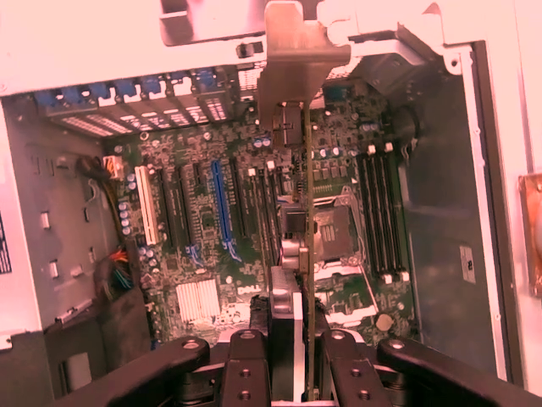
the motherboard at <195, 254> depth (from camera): 368mm
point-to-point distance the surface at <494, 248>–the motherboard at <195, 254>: 279mm
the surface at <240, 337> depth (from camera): 106mm
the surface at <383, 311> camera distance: 392mm
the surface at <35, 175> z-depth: 251mm
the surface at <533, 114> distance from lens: 415mm
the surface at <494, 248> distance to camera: 242mm
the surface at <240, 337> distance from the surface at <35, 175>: 232mm
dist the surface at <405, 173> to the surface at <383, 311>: 163mm
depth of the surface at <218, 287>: 381mm
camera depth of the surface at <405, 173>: 377mm
